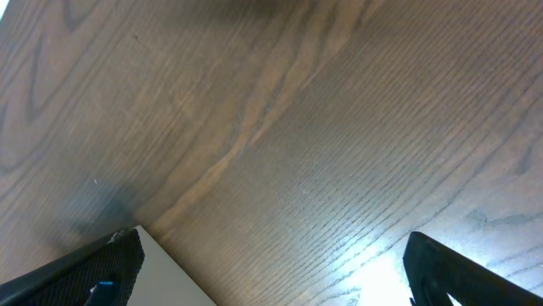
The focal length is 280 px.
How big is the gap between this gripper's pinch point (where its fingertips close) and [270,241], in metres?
0.21

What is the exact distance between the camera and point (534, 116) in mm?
214

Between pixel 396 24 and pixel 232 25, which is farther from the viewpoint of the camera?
pixel 232 25

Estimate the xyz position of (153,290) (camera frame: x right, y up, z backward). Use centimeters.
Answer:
(-12.0, -14.4, -28.4)

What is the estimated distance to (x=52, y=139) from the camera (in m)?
0.35

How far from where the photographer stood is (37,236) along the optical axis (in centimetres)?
39.0

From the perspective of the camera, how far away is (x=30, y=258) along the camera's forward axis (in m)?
0.40

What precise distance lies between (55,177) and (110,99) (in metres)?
0.14

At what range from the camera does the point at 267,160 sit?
0.917 ft

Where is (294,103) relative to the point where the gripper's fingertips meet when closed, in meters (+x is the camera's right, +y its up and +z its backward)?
(0.025, 0.081, -0.168)

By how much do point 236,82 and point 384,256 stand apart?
22.3 centimetres

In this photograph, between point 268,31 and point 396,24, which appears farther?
point 268,31

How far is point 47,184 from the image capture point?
14.51 inches

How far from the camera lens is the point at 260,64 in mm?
267

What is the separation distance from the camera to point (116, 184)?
337mm

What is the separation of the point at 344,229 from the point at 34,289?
9.75 inches

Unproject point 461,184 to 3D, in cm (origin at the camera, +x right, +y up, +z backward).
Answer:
(16.6, -2.8, -23.5)

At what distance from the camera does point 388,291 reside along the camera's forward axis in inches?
10.50

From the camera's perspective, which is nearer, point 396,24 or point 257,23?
point 396,24

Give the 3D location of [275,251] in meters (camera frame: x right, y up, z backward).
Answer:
(0.007, -0.106, -0.293)

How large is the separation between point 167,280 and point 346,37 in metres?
0.31

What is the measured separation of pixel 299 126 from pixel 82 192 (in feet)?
0.97

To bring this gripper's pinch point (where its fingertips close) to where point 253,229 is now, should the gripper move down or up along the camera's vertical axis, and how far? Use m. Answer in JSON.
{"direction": "down", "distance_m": 0.049}

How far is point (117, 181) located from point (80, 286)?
300 millimetres

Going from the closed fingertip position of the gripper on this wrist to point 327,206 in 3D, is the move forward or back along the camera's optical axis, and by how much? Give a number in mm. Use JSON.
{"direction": "forward", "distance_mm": 175}
